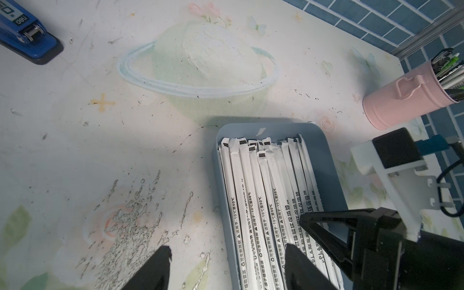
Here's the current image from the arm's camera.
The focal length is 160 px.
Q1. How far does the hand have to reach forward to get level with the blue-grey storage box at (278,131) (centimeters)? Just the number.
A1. 17.2

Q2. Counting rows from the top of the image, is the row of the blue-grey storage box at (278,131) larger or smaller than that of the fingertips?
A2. smaller

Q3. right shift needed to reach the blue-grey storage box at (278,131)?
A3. yes

